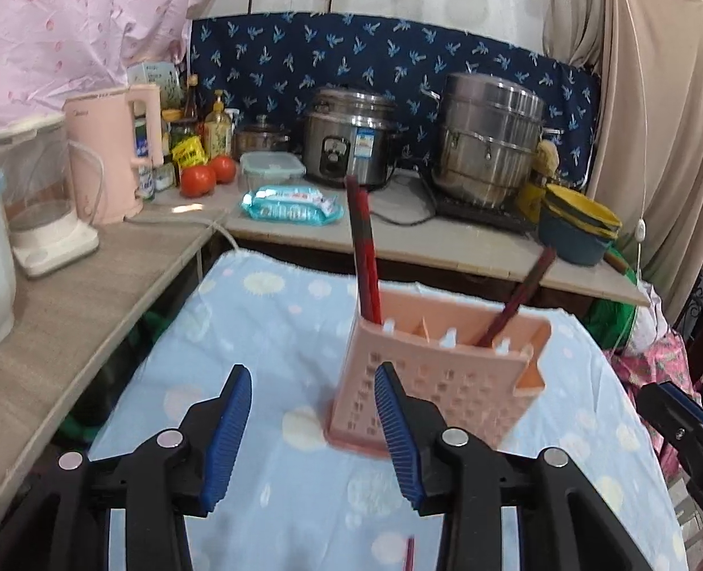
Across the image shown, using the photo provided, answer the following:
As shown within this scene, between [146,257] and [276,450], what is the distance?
341 mm

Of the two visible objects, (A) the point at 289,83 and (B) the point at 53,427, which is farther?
(A) the point at 289,83

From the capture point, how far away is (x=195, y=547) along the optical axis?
19.5 centimetres

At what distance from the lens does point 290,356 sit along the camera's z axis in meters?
0.395

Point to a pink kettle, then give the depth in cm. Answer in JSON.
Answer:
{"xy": [112, 154], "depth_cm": 46.2}

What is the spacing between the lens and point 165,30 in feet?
2.446

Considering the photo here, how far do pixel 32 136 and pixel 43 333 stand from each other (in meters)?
0.274

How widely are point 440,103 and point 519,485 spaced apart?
90.7 cm

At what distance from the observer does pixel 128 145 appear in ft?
1.601

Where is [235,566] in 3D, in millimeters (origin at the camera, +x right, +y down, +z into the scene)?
(-80, 216, 191)

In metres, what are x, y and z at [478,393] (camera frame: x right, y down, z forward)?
(0.104, 0.087, 0.262)

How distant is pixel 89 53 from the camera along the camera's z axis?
483 mm

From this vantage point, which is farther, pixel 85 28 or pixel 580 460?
pixel 85 28

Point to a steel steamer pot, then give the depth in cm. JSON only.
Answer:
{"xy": [486, 144], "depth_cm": 72.6}

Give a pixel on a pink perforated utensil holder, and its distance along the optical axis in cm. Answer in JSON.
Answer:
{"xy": [440, 377], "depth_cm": 25.3}

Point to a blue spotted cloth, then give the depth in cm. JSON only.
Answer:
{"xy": [287, 343], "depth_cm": 41.1}

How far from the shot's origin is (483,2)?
88.5 cm

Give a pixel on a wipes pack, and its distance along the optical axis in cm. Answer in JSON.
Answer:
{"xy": [292, 203], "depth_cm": 66.8}

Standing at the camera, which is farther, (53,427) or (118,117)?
(118,117)

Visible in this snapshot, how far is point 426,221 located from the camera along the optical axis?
2.621 ft

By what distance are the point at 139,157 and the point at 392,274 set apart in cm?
53.1

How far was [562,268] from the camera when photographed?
72.6cm

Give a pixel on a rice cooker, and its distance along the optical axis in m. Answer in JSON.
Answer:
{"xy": [351, 137], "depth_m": 0.818}
